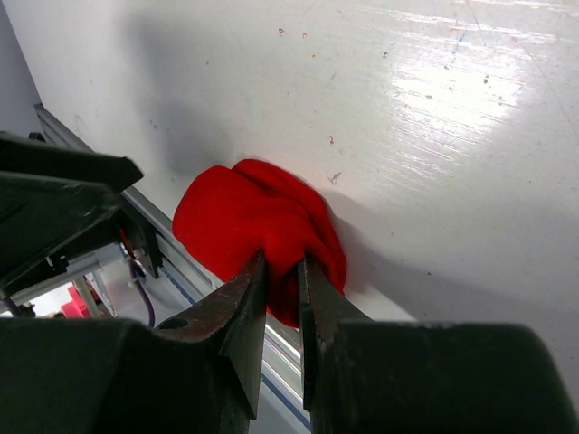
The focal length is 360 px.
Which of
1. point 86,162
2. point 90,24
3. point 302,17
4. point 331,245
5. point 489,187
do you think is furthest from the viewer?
point 90,24

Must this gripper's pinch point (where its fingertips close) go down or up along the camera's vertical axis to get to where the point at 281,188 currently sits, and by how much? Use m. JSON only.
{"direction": "up", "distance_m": 0.030}

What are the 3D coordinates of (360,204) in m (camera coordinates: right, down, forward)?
(0.023, -0.004, 0.131)

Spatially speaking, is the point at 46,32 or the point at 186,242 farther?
the point at 46,32

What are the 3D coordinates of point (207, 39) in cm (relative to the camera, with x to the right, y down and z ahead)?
(-4.0, -8.0, 16.0)

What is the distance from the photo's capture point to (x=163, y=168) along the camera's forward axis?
26.4 cm

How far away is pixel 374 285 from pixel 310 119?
2.74 inches

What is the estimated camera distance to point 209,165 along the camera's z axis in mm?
207

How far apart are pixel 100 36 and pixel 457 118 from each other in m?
0.26

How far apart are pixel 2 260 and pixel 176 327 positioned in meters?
0.13

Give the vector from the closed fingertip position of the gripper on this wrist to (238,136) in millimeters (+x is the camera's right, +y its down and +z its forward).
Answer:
(-23, -56, 24)

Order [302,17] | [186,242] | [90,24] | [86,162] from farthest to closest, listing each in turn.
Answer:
1. [90,24]
2. [86,162]
3. [186,242]
4. [302,17]

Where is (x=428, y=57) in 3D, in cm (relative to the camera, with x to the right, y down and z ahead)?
(3.4, -4.1, 9.2)

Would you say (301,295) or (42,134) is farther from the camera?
(42,134)

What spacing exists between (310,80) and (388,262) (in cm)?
7.2

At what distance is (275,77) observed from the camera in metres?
0.14

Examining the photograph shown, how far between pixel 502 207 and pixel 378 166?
0.130 ft

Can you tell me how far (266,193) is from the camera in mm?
154

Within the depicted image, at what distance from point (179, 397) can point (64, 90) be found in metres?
0.45

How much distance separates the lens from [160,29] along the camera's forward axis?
0.19 meters

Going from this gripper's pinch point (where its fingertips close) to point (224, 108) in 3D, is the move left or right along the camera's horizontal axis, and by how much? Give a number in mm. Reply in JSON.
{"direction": "left", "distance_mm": 30}

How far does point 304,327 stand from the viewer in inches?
2.97

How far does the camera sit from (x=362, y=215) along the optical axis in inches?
5.22

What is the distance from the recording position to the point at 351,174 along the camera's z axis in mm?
129

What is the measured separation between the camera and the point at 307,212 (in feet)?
0.48

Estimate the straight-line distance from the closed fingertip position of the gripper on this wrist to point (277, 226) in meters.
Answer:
0.02

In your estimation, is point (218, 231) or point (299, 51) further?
point (218, 231)
